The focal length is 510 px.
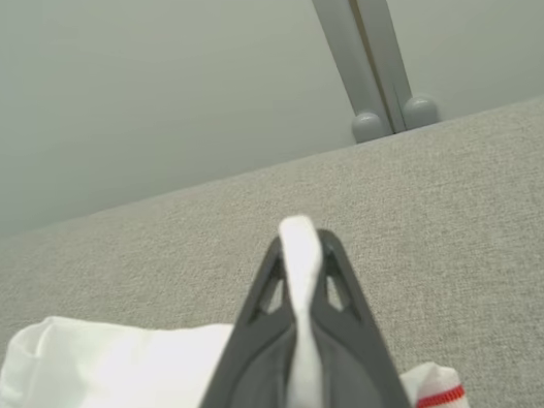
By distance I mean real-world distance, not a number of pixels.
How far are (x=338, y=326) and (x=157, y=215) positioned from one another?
1.048 ft

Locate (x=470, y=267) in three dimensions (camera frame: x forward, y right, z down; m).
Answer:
(0.214, 0.085, 0.027)

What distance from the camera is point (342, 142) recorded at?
0.66 m

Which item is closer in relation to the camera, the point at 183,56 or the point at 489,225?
the point at 489,225

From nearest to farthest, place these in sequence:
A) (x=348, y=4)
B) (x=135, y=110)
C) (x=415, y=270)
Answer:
(x=415, y=270), (x=348, y=4), (x=135, y=110)

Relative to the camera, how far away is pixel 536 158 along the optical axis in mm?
254

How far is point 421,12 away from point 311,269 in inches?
20.69

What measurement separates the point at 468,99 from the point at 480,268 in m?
0.43

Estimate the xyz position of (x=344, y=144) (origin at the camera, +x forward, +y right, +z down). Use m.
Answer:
(0.659, 0.096, -0.077)

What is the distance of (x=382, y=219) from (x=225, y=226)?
4.14 inches

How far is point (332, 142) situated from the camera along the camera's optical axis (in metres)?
0.66

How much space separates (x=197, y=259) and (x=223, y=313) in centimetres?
5.7

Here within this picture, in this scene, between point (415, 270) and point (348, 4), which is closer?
point (415, 270)

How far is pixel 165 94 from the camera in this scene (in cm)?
66.1

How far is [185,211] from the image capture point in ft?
1.20

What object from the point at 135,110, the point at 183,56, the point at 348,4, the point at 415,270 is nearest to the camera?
the point at 415,270

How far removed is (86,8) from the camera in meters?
0.61

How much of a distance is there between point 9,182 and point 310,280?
33.00 inches

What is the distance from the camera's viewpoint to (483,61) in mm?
560

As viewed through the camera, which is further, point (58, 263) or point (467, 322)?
point (58, 263)

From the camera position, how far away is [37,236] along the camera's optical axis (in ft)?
1.47

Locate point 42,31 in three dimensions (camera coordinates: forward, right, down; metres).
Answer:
(0.636, -0.282, -0.213)

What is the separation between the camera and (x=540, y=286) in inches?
7.61
